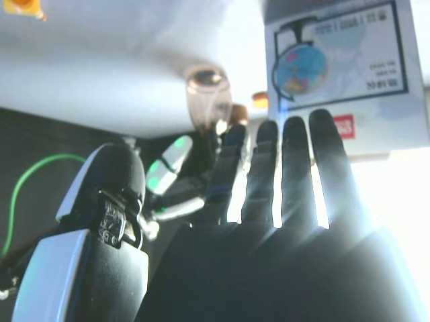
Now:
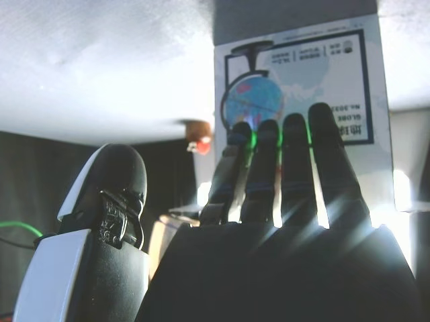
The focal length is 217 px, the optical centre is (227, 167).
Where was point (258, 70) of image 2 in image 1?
[304, 41]
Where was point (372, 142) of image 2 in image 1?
[407, 91]
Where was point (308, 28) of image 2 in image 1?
[347, 3]
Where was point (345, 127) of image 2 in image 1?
[382, 81]
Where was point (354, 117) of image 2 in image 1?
[390, 72]
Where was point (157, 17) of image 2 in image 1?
[223, 3]
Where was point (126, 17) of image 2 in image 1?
[198, 4]
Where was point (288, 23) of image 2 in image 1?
out of view
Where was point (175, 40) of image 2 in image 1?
[232, 22]
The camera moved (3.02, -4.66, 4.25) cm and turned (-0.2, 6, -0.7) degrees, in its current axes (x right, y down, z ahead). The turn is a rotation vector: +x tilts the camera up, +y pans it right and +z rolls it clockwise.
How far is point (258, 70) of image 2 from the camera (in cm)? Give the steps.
Same point in image 1: (304, 41)
Lens distortion: small
With the camera's turn undone = (304, 41) rotated by (0.2, -6, 0.7) degrees = (281, 45)
Shift in y = 45 − 70 = -25 px
Pixels from centre = 45 − 167 = -122 px
Depth = (focal length × move down − pixels from centre × move ahead) ÷ shift = (217 × (-4.66) − (-122) × 4.25) ÷ (-25) = (-1011.22 − (-518.5)) ÷ (-25) = -492.72 ÷ (-25) = 19.7 cm
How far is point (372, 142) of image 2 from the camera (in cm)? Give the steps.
Same point in image 1: (407, 91)
Lens distortion: small
With the camera's turn undone = (407, 91) rotated by (0.2, -6, 0.7) degrees = (373, 98)
Shift in y = 98 − 142 = -44 px
Pixels from centre = 98 − 167 = -69 px
Depth = (focal length × move down − pixels from centre × move ahead) ÷ shift = (217 × (-4.66) − (-69) × 4.25) ÷ (-44) = (-1011.22 − (-293.25)) ÷ (-44) = -717.97 ÷ (-44) = 16.3 cm
